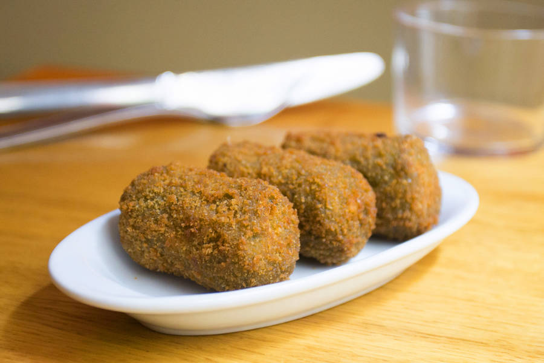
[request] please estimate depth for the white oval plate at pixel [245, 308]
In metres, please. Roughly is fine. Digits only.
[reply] 0.30
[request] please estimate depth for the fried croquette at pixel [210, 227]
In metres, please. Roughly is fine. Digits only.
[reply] 0.32
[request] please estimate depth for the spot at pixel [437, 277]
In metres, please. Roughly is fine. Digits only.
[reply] 0.37
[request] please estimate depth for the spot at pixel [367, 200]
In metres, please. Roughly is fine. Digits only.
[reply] 0.35
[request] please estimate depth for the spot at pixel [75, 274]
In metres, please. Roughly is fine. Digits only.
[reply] 0.31
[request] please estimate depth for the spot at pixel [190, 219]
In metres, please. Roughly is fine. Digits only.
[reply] 0.32
